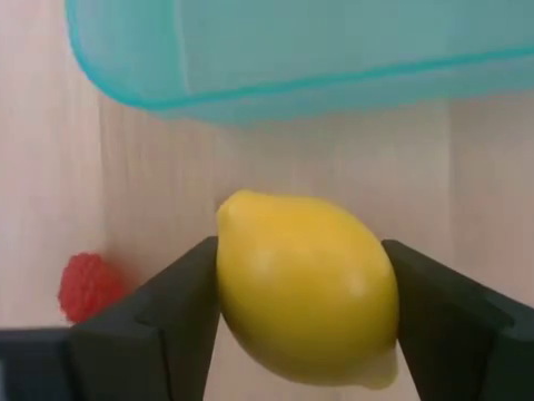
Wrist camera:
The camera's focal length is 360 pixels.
**Question:** Aligning with the raspberry at (91,290). Lateral correction? Vertical correction?
1. 78 millimetres right, 23 millimetres down 2. 78 millimetres left, 23 millimetres up 3. 78 millimetres right, 23 millimetres up 4. 78 millimetres left, 23 millimetres down
**Answer:** 4. 78 millimetres left, 23 millimetres down

**Question:** What is the distance that the fingertips are from the yellow lemon?
1. 15 millimetres 2. 28 millimetres
**Answer:** 2. 28 millimetres

**Question:** what's the forward distance to the raspberry at (91,290) from the fingertips along the gripper's axis
Use millimetres.
**Answer:** 17 millimetres

